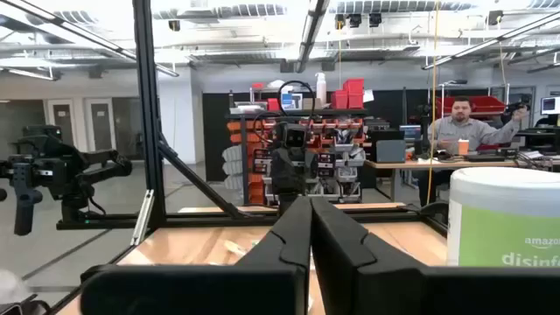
depth from camera for the spot at (490, 240)
0.28 metres
closer one? the spot at (220, 262) / the spot at (38, 65)
the spot at (220, 262)
So is the spot at (456, 20) further from the camera than 10 metres, would you say?
no
The spot at (331, 107) nearer to the lens than the spot at (288, 25)?
yes
Distance of the spot at (437, 151) from the lens?
2.55 metres
What's the spatial distance between the spot at (38, 65) and the spot at (288, 25)?
3.97 metres
If I drew a straight line from the spot at (220, 262) to the spot at (490, 240), how long would it be?
0.45 metres
